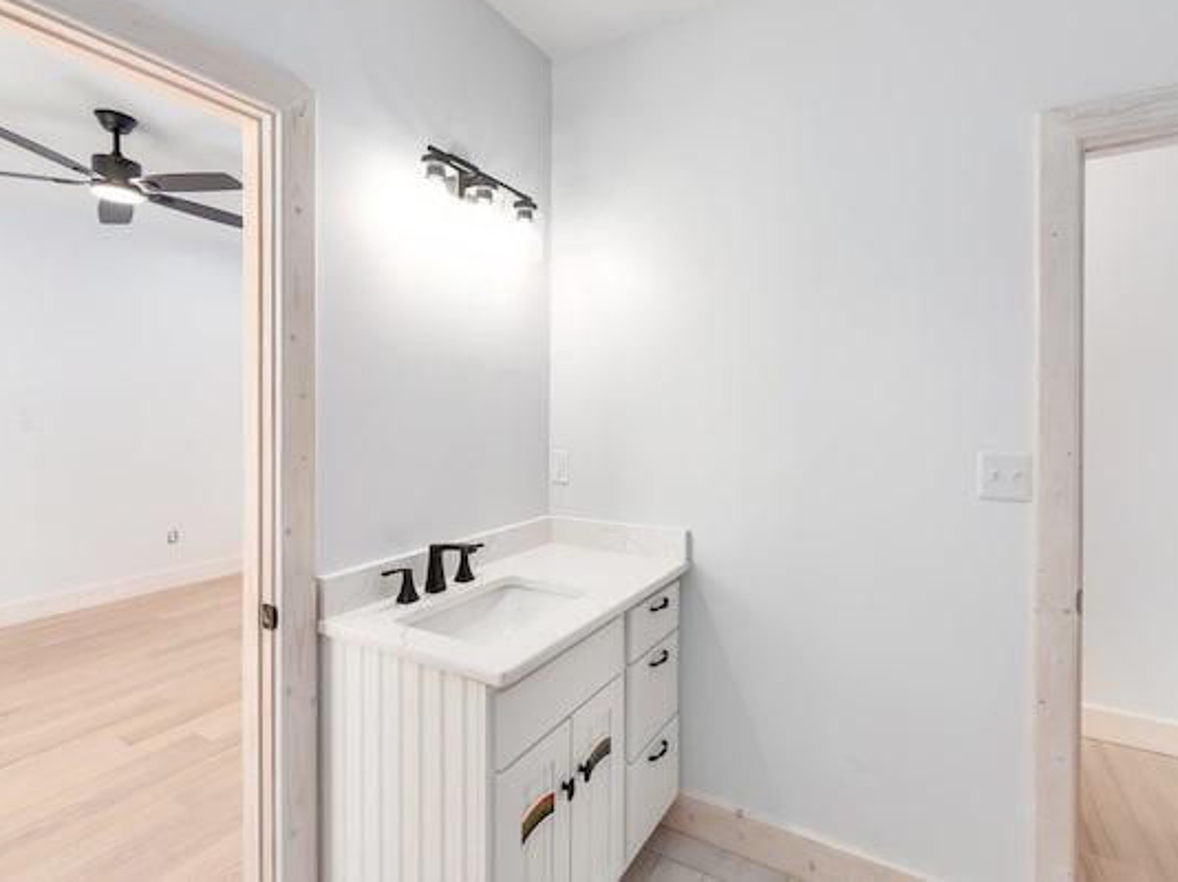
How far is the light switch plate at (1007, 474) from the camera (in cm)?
151.3
